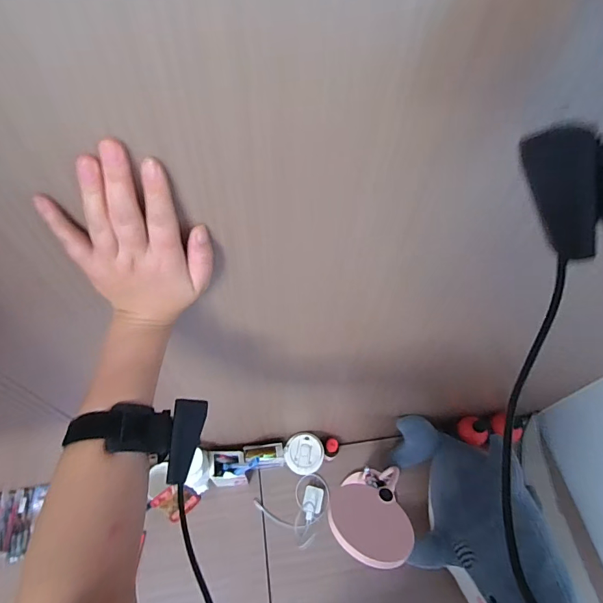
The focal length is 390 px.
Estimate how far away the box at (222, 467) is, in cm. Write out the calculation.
Opposite edges: (209, 478), (247, 478)
Physical size ≈ 9.2 cm
Size in the image = 247 − 209 = 38 px
Distance = focal length × physical size ÷ size in the image = 390 × 9.2 ÷ 38 = 94.4 cm
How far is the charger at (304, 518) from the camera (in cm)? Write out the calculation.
Opposite edges: (255, 499), (308, 545)
Physical size ≈ 17.9 cm
Size in the image = √((308 − 255)² + (545 − 499)²) = 70 px
Distance = focal length × physical size ÷ size in the image = 390 × 17.9 ÷ 70 = 99.7 cm
